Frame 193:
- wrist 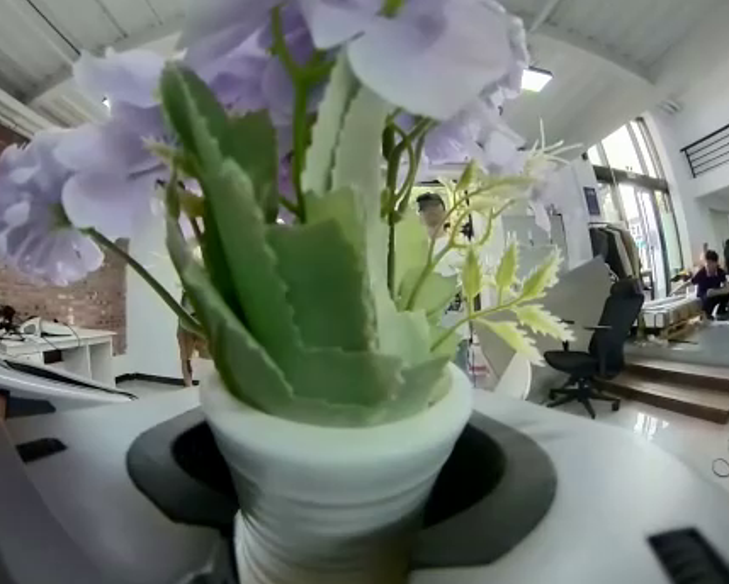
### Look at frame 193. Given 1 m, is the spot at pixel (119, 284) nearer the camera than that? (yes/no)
no

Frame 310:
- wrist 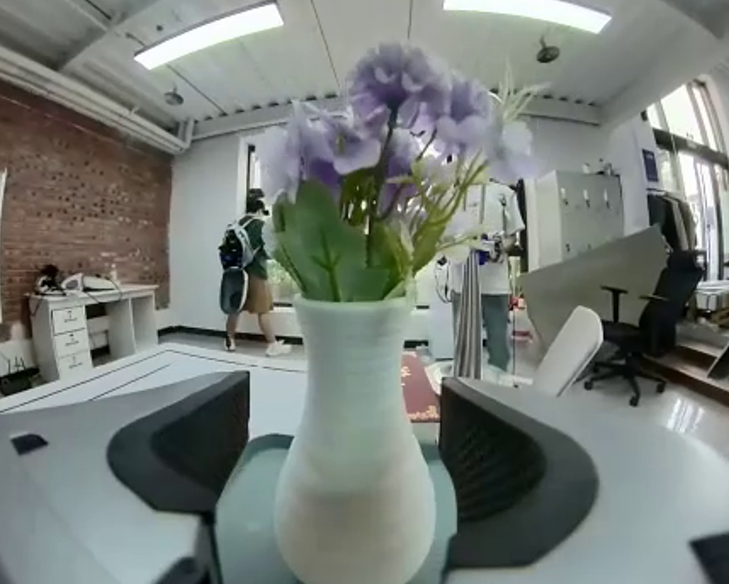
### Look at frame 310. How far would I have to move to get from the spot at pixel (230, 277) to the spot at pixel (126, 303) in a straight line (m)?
1.10 m

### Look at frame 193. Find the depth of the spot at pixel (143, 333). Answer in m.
2.65 m

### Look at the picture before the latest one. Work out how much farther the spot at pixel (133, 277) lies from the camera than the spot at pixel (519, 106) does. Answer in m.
0.57 m

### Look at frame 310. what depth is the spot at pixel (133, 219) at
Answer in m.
2.31 m

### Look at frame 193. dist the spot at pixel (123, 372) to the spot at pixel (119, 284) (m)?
1.15 m

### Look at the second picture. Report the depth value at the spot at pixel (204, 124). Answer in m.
2.60 m

